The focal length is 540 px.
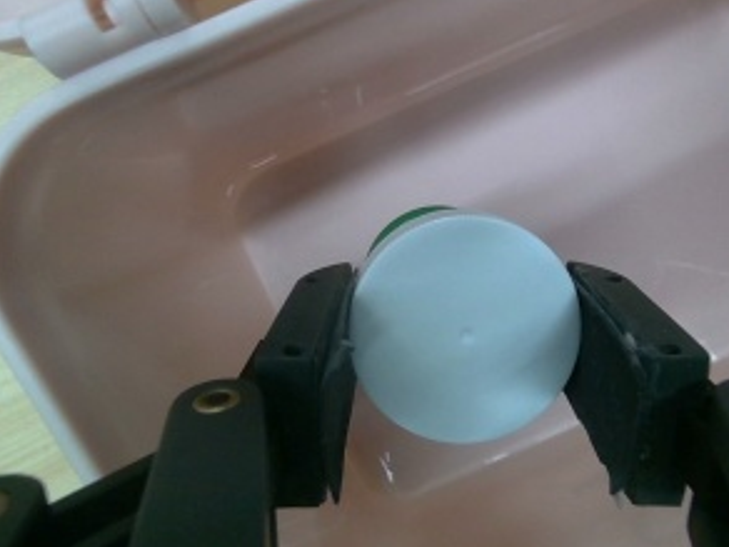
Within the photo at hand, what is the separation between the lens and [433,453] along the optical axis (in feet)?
0.726

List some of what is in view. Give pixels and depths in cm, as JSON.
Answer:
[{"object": "pale blue-white cap", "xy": [460, 325], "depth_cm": 9.1}]

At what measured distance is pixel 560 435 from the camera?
218 millimetres

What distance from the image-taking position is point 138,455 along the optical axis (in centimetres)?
9.6

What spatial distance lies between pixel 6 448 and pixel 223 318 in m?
0.123

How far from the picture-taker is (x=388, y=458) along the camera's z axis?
0.727 ft

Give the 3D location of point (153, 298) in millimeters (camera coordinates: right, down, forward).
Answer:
(-47, 6, 127)

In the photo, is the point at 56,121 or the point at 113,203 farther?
the point at 113,203

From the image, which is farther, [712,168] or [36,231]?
[712,168]

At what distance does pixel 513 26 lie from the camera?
0.625 ft

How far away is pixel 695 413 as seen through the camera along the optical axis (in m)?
0.070

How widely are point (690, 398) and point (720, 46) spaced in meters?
0.183

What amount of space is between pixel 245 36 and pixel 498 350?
0.205ft

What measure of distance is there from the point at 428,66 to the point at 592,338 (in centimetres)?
13.8

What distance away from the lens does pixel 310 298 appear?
0.092 m

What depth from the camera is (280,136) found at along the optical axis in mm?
198

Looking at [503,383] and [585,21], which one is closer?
[503,383]

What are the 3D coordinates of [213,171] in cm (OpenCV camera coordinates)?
(-5.3, -3.6, 19.7)
